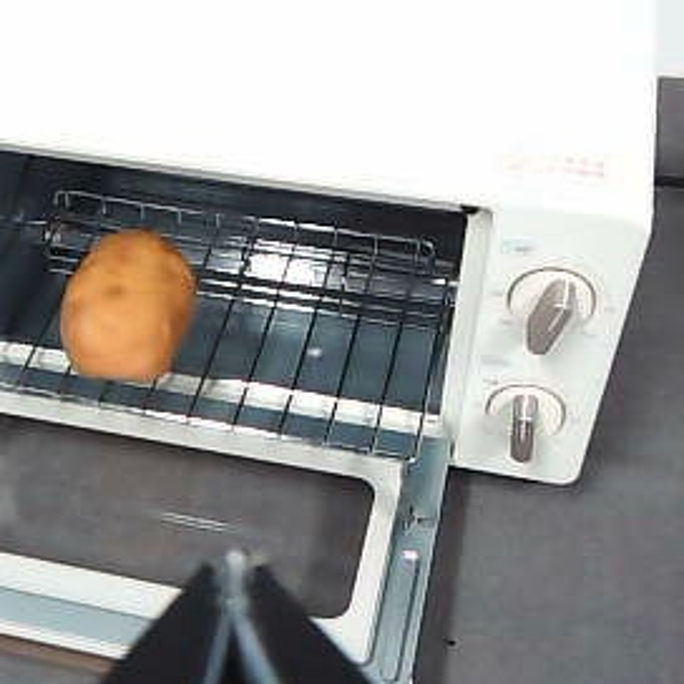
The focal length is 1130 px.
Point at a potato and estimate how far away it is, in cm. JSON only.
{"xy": [126, 305], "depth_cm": 53.3}
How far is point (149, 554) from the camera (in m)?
0.599
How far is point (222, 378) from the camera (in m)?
0.620
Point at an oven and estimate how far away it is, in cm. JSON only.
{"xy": [300, 21], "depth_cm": 56.8}
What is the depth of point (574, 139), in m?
0.494
